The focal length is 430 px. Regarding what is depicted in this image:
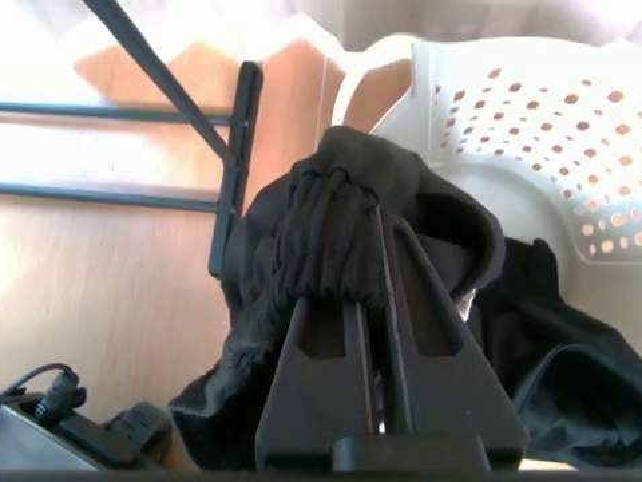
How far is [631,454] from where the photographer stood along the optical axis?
0.35m

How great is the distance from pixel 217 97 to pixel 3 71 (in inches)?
17.62

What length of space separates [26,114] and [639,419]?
3.488 ft

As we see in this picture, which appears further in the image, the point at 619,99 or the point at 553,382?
the point at 619,99

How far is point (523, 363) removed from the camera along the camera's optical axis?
1.247ft

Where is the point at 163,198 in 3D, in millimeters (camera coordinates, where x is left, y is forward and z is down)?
(284, 801, -77)

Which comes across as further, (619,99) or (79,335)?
(79,335)

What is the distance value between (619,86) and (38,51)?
101.6 cm

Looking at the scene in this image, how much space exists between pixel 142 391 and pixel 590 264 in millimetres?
745

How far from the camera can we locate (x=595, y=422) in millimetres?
364

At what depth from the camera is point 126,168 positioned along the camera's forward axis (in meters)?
0.83

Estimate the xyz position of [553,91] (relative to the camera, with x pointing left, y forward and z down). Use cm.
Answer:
(-28.1, 51.6, -18.0)

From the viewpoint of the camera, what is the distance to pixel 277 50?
844 millimetres

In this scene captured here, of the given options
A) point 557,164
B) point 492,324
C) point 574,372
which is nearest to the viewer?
point 574,372

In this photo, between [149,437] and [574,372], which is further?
[149,437]

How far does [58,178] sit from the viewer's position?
834mm

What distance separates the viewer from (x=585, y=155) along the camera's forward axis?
582 mm

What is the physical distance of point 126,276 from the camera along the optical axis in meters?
0.79

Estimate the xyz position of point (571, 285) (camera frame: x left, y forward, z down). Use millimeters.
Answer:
(-383, 653, 68)

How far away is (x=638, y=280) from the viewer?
53.8cm

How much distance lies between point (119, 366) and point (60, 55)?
627mm

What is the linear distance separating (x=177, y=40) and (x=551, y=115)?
702 millimetres

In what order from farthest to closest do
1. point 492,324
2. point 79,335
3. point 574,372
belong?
point 79,335 > point 492,324 > point 574,372
